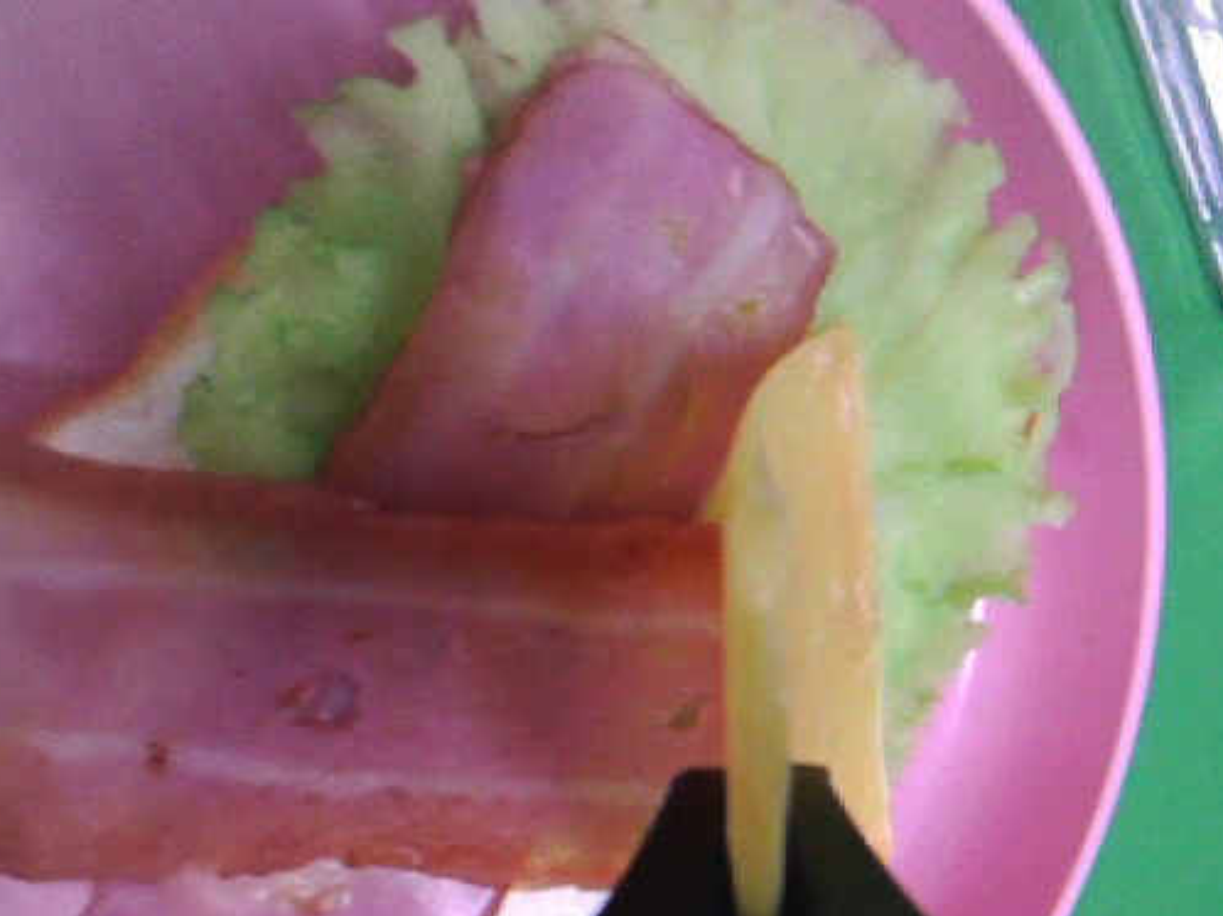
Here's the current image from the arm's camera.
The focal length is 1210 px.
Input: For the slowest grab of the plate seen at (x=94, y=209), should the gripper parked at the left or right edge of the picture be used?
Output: right
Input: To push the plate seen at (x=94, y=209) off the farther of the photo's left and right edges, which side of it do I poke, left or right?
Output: left
